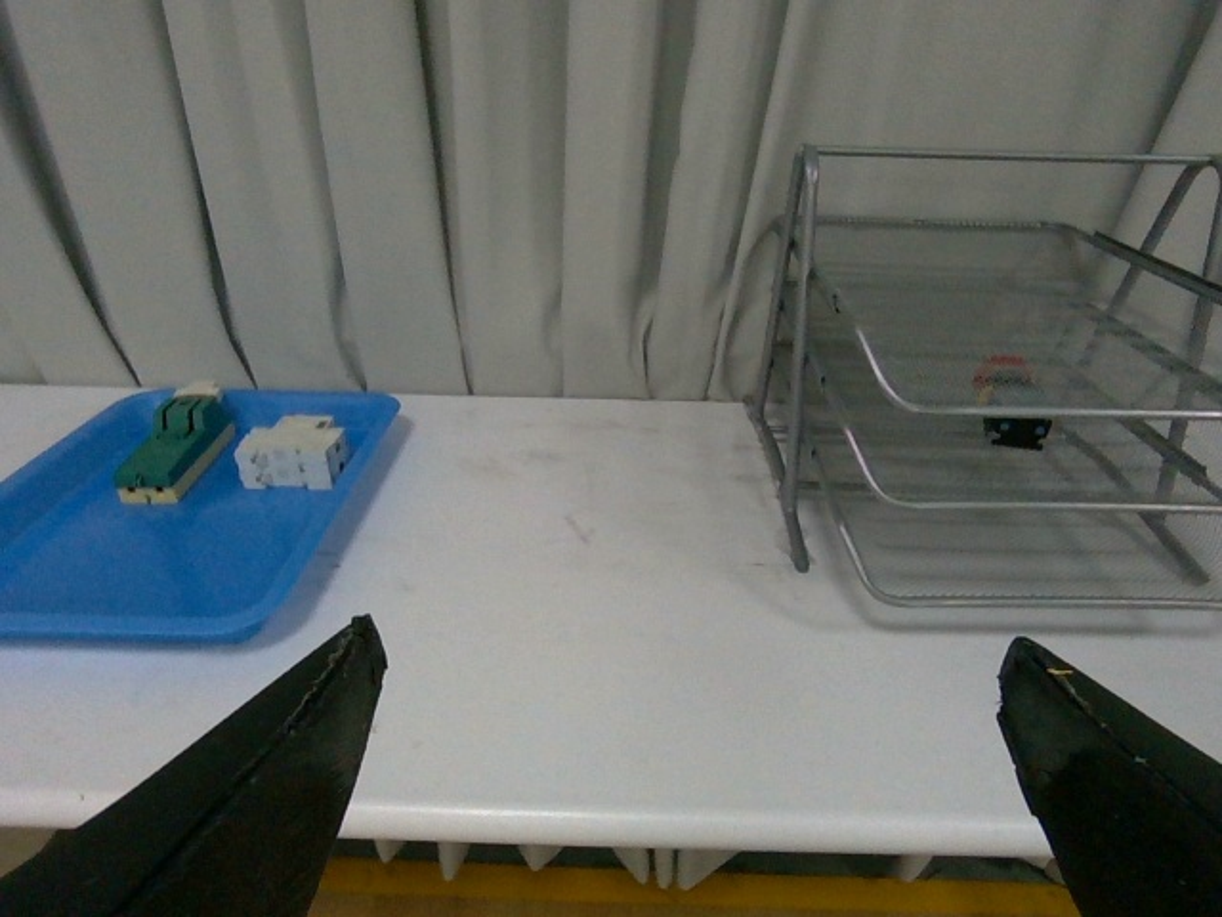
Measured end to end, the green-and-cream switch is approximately 12.1 centimetres.
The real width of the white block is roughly 8.4 centimetres.
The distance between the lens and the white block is 59.1 centimetres.
